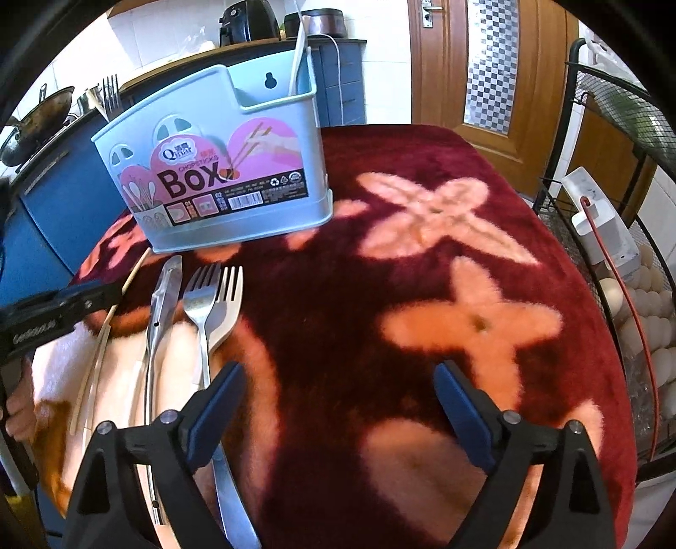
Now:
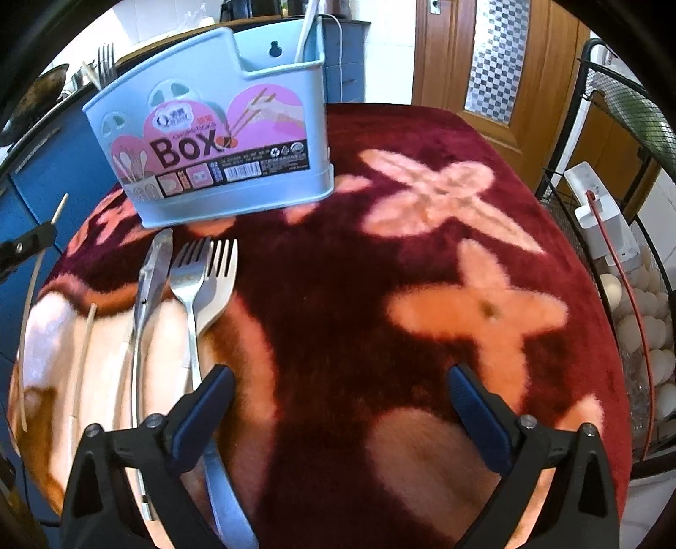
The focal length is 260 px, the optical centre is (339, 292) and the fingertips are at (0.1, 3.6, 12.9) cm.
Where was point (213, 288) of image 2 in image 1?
[222, 310]
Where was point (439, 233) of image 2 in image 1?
[432, 252]
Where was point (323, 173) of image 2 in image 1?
[321, 200]
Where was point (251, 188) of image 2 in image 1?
[254, 217]
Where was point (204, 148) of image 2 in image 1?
[208, 179]
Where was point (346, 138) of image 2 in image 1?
[343, 163]
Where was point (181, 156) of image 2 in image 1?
[187, 186]
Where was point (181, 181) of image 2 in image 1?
[188, 210]
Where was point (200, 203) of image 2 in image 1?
[207, 231]
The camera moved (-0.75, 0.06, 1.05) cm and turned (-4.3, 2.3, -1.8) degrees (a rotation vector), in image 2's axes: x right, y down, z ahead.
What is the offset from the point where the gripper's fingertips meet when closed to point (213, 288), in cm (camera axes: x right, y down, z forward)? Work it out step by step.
In image 1: (222, 310)
Lens distortion: small
With the camera's turn undone = (222, 310) rotated by (4.3, -2.3, 1.8) degrees = (209, 287)
Parallax in x = 209 - 213 = -4 px, too small to triangulate
Estimated depth ≈ 13.1 cm
Right of the camera ≈ -6.9 cm
Down from the camera ≈ -0.3 cm
Offset = (right, down, depth) - fingertips = (-6.9, -0.3, 13.1) - (0.1, 3.6, 12.9) = (-7.0, -3.9, 0.2) cm
Would the fingertips close on that exact spot? no
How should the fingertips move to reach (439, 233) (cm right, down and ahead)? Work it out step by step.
In image 1: (432, 252)
Lens distortion: too large to triangulate
Estimated depth ≈ 16.0 cm
Right of the camera ≈ 6.6 cm
Down from the camera ≈ -4.0 cm
Offset = (right, down, depth) - fingertips = (6.6, -4.0, 16.0) - (0.1, 3.6, 12.9) = (6.5, -7.6, 3.1) cm
Would the fingertips close on that exact spot? no
